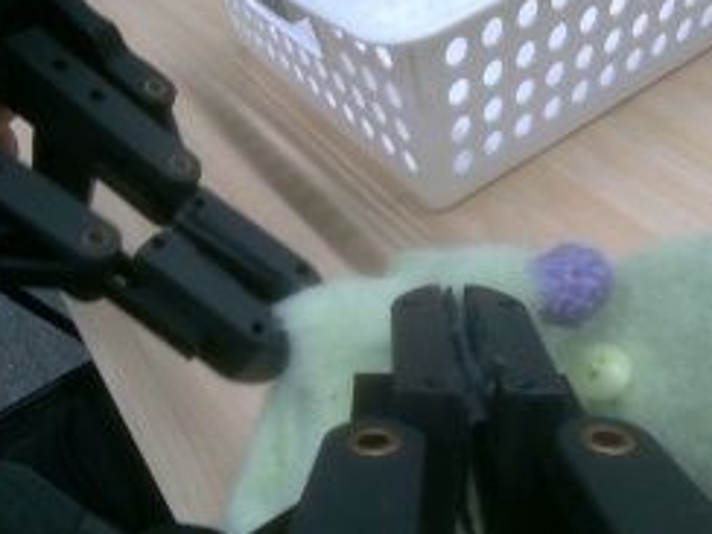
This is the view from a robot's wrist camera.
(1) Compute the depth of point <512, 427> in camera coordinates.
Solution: 7.1 cm
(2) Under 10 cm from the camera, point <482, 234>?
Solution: no
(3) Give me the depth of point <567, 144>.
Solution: 26.7 cm
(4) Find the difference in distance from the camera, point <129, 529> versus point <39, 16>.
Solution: 13.2 cm
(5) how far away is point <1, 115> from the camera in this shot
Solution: 16.0 cm
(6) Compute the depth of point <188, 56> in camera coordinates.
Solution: 37.3 cm
